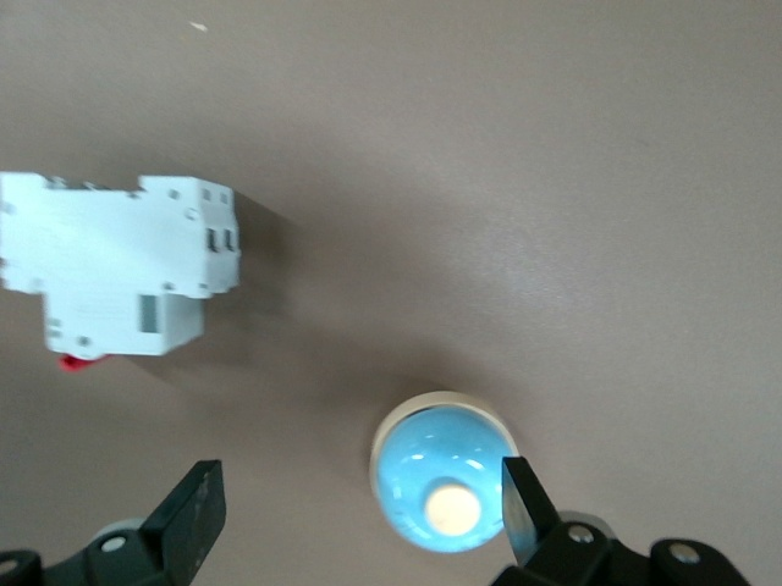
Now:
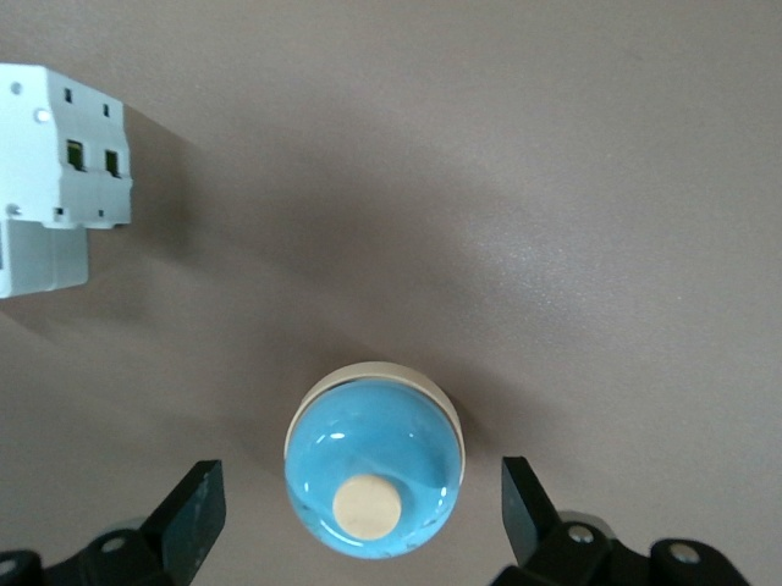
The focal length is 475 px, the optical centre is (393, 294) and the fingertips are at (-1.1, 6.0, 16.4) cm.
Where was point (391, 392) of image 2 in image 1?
[456, 416]
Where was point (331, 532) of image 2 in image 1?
[421, 532]
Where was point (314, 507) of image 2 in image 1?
[407, 512]
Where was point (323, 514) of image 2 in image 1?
[414, 518]
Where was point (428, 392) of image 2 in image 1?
[483, 412]
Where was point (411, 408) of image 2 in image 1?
[473, 427]
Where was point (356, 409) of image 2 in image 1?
[430, 433]
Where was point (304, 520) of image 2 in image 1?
[397, 523]
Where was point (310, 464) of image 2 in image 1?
[400, 479]
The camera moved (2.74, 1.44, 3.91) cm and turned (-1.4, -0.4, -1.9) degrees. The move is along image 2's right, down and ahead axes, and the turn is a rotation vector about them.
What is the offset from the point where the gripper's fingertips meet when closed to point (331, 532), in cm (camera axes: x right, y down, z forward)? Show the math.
Match in image 1: (421, 532)
Lens distortion: small
Without the rotation = (421, 532) rotated by (1.4, 0.4, 1.9) degrees = (416, 519)
Shift in x = 416 - 331 = 85 px
Pixels from centre = 416 - 393 = 23 px
Depth = (focal length * move right - pixels from centre * move ahead) / shift = (475 * 2.74 - 23 * 3.91) / 85 = (1301.5 - 89.93) / 85 = 1211.57 / 85 = 14.3 cm
Right of the camera = (x - centre x) * depth / focal length = (331 - 393) * 14.3 / 475 = -1.9 cm
Down from the camera = (y - centre y) * depth / focal length = (532 - 294) * 14.3 / 475 = 7.2 cm
Offset = (right, down, depth) - fingertips = (-1.9, 7.2, 14.3) - (-1.1, 6.0, 16.4) = (-0.8, 1.2, -2.1) cm
Between the fingers? yes
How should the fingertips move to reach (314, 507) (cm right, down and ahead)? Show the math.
Match in image 1: (407, 512)
Lens distortion: small
Without the rotation = (407, 512) rotated by (1.4, 0.4, 1.9) degrees = (403, 499)
Shift in x = 403 - 314 = 89 px
Pixels from centre = 403 - 393 = 10 px
Depth = (focal length * move right - pixels from centre * move ahead) / shift = (475 * 2.74 - 10 * 3.91) / 89 = (1301.5 - 39.1) / 89 = 1262.4 / 89 = 14.2 cm
Right of the camera = (x - centre x) * depth / focal length = (314 - 393) * 14.2 / 475 = -2.4 cm
Down from the camera = (y - centre y) * depth / focal length = (507 - 294) * 14.2 / 475 = 6.4 cm
Offset = (right, down, depth) - fingertips = (-2.4, 6.4, 14.2) - (-1.1, 6.0, 16.4) = (-1.3, 0.4, -2.2) cm
Between the fingers? yes
